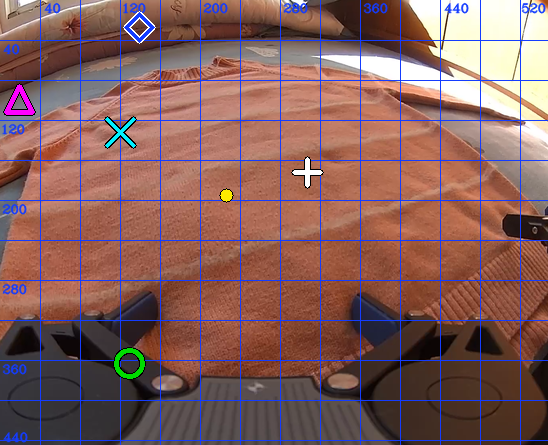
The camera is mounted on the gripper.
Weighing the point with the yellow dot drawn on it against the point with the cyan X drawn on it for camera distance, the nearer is the point with the yellow dot drawn on it.
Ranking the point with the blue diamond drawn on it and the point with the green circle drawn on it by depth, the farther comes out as the point with the blue diamond drawn on it.
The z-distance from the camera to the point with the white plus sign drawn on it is 23.5 centimeters.
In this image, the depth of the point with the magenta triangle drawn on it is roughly 45.7 centimeters.
